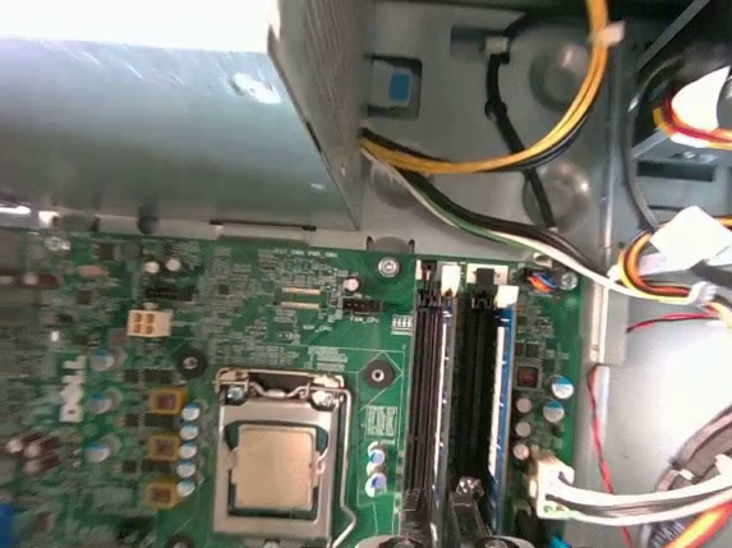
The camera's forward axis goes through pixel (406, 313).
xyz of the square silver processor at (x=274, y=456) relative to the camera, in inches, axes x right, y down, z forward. [-2.1, 2.2, 7.8]
